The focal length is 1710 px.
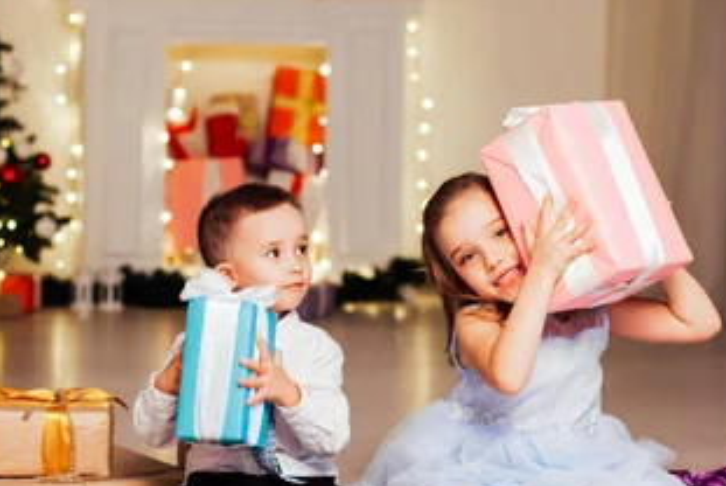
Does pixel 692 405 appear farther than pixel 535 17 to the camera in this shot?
No

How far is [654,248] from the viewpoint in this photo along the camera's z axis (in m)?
2.38

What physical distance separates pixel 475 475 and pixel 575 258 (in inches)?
14.3

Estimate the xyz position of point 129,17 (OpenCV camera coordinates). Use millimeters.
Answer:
(-926, -896, 6737)

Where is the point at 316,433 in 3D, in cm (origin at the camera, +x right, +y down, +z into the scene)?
(-7, 27, 245)

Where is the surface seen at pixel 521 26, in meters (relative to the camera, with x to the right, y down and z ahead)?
(0.67, -0.91, 7.31)

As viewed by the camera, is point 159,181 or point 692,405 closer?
point 692,405

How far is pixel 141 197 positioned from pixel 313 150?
0.78m

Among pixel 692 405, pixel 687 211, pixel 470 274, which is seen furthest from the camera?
pixel 687 211

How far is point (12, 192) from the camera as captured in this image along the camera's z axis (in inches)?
243

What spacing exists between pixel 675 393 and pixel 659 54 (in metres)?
2.61

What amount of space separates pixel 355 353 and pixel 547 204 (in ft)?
9.18

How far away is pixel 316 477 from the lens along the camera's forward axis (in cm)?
257

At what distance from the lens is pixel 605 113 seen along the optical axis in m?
2.43

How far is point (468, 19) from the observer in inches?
286

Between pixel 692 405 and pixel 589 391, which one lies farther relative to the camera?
pixel 692 405

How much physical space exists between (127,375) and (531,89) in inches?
128

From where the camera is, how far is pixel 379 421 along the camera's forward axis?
3.90 metres

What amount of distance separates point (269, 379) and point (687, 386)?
2.42 metres

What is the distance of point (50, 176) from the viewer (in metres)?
6.89

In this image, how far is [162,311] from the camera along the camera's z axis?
6419 millimetres

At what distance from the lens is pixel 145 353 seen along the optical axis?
5060mm

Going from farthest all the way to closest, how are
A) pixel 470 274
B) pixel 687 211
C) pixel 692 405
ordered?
pixel 687 211, pixel 692 405, pixel 470 274
